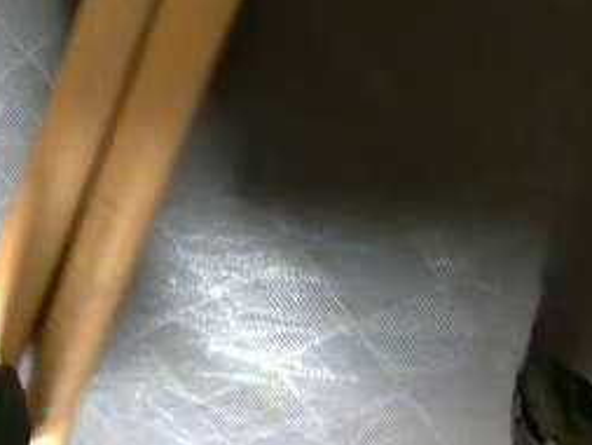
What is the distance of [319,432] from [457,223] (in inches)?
1.44

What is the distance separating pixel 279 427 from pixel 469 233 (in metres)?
0.039

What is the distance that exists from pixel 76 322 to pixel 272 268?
2.7 centimetres

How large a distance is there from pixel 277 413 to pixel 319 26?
0.178 ft

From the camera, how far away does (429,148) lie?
3.52 inches

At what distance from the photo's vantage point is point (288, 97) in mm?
87

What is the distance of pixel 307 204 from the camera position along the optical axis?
0.093m

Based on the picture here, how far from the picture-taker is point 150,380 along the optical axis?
106 mm

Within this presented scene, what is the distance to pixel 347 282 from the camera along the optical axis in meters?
0.098

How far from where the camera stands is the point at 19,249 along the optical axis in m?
0.096

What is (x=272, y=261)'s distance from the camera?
0.319 ft

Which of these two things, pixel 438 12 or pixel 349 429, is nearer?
pixel 438 12

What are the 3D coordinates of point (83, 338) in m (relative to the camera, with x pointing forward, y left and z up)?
(0.102, 0.028, -0.015)

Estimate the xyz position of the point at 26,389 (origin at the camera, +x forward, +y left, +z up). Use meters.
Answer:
(0.107, 0.038, -0.023)

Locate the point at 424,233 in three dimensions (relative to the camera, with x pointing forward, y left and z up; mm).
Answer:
(95, -16, -1)

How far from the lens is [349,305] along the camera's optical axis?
0.100 m

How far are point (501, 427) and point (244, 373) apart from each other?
3.6 cm

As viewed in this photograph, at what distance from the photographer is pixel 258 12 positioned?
0.083 meters

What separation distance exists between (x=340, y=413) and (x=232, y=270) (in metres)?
0.026
